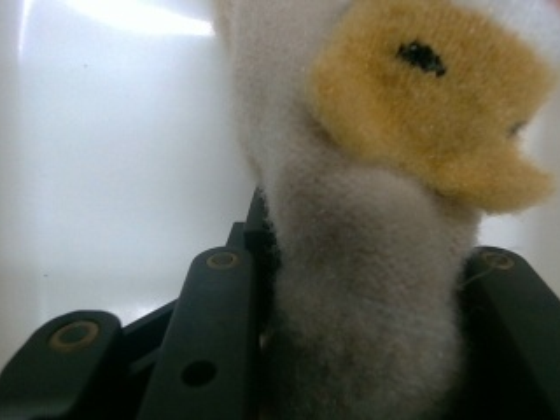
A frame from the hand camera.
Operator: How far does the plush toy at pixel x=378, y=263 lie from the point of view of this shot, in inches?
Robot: Around 2.5 in.
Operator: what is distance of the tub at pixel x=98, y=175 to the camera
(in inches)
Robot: Around 5.0 in.
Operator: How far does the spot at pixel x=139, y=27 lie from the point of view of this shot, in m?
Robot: Around 0.126 m.
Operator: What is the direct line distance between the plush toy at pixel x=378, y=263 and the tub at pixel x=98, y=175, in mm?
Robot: Around 100 mm.
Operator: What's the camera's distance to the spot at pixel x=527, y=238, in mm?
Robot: Around 148 mm.
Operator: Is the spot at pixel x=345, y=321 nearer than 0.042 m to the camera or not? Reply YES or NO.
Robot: NO.
